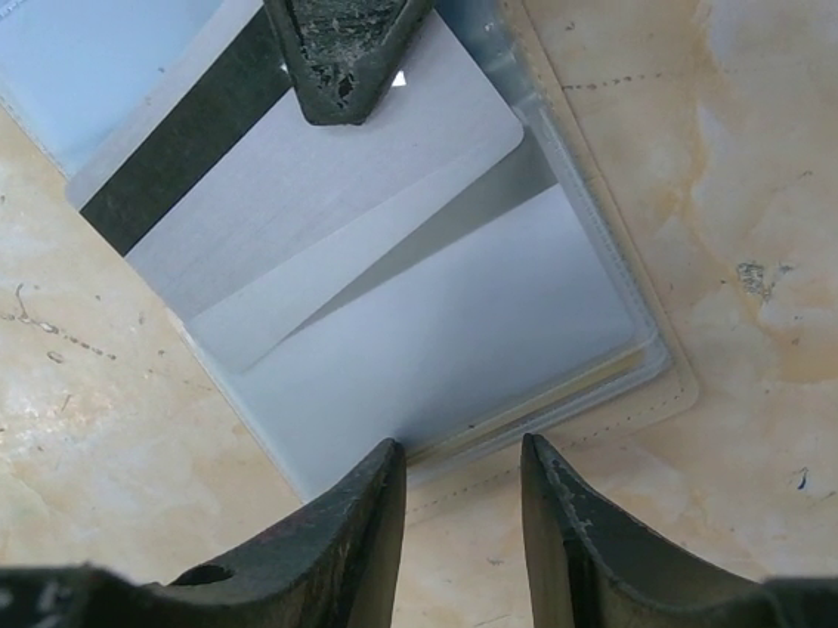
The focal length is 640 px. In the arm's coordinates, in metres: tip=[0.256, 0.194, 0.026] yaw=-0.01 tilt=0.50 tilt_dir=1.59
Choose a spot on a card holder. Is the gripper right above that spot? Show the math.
Card holder: pixel (473, 340)
Spot straight below the gripper: (462, 440)
Gap right in the picture ≈ 0.003 m
Gap up in the picture ≈ 0.025 m
Picture right, in the arm's axes = (cos(yaw), sin(yaw)) = (cos(-0.01), sin(-0.01)) = (1.000, -0.010)
Picture up, in the arm's axes = (-sin(yaw), cos(yaw)) = (0.010, 1.000)
Move = gap right × picture right + gap up × picture up = 0.003 × (1.000, -0.010) + 0.025 × (0.010, 1.000) = (0.003, 0.025) m
New position = tip + move = (0.256, 0.194) + (0.003, 0.025) = (0.259, 0.219) m
Length of the move = √(0.003² + 0.025²) = 0.025 m
Lined up (within 0.02 m)? 0.025 ≥ 0.02, so no
